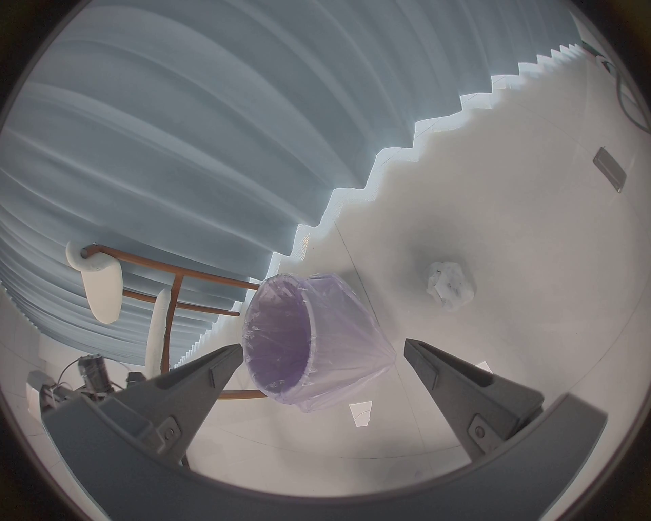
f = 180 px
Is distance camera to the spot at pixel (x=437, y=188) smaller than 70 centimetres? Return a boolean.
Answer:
True
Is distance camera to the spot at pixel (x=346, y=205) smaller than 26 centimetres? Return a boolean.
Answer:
False
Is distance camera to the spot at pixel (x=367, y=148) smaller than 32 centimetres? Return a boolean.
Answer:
False
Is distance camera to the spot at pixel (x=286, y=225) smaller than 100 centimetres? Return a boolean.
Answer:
True
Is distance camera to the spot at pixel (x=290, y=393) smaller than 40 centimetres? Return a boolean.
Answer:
True
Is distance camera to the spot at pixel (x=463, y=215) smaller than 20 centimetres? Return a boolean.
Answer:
False
